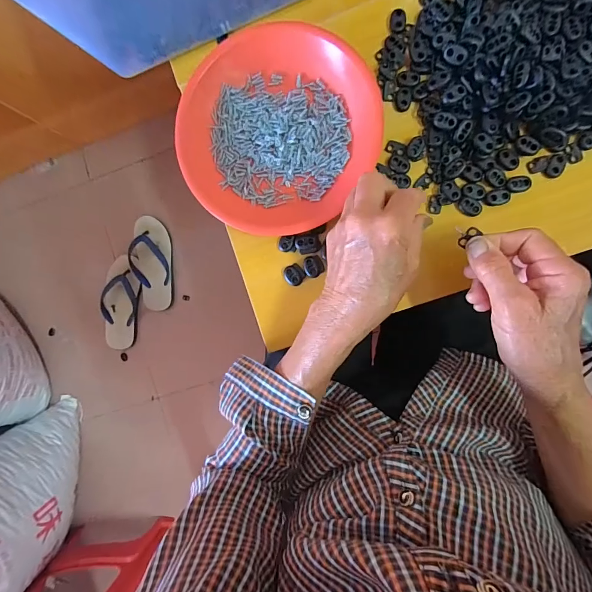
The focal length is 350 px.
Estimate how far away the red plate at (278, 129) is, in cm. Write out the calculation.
Opposite edges: (276, 21), (276, 237)
Physical size ≈ 21.2 cm
Size in the image = 237 − 21 = 216 px
Depth = focal length × physical size ÷ size in the image = 350 × 21.2 ÷ 216 = 34.4 cm
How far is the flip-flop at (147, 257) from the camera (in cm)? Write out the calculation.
Opposite edges: (149, 215), (151, 310)
Physical size ≈ 24.1 cm
Size in the image = √((151 − 149)² + (310 − 215)²) = 95 px
Depth = focal length × physical size ÷ size in the image = 350 × 24.1 ÷ 95 = 88.8 cm
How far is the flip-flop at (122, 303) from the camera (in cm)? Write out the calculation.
Opposite edges: (124, 254), (116, 350)
Physical size ≈ 24.7 cm
Size in the image = √((124 − 116)² + (350 − 254)²) = 96 px
Depth = focal length × physical size ÷ size in the image = 350 × 24.7 ÷ 96 = 90.1 cm
